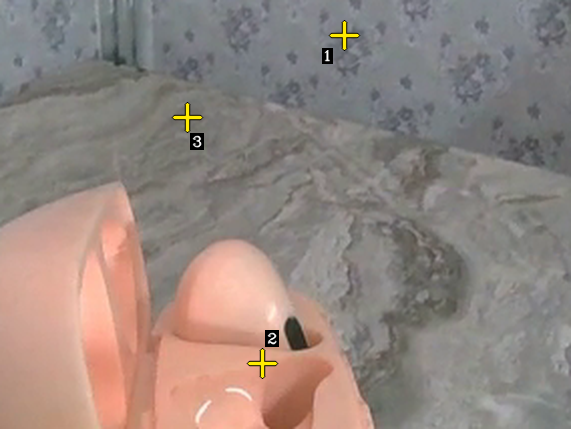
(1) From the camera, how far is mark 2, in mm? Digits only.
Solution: 76
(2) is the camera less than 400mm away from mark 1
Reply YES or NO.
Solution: NO
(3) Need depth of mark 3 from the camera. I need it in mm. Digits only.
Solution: 665
